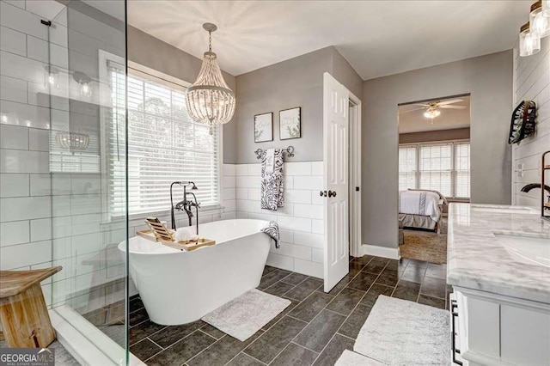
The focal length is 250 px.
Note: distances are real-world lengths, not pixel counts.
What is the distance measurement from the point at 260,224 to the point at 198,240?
108 cm

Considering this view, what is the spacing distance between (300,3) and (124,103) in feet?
5.27

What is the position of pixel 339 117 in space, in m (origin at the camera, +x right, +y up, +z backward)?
(0.72, 0.74, -2.80)

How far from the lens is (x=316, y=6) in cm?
211

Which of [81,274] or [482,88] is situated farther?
[482,88]

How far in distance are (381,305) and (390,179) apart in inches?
74.3

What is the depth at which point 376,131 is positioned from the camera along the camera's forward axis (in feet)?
12.0

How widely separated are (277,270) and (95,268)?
6.27ft

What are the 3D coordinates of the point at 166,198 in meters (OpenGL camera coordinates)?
(-1.16, -0.16, -2.65)

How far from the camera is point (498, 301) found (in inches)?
20.2

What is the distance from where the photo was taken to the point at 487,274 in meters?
0.56

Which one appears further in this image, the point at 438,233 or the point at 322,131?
the point at 438,233

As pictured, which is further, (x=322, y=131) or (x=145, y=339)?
(x=322, y=131)

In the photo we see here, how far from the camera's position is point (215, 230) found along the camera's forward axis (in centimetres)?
296

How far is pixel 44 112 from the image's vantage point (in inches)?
72.0

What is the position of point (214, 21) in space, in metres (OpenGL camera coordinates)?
(-0.56, 1.49, -2.29)

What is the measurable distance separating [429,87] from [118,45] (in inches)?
139

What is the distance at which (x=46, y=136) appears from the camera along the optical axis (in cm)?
184

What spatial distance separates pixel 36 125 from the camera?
179 cm

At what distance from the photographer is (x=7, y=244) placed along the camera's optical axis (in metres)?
1.67

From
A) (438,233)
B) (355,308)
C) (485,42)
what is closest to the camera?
(355,308)

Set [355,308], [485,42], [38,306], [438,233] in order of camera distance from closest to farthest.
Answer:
1. [38,306]
2. [355,308]
3. [485,42]
4. [438,233]

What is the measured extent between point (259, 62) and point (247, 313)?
9.20 ft
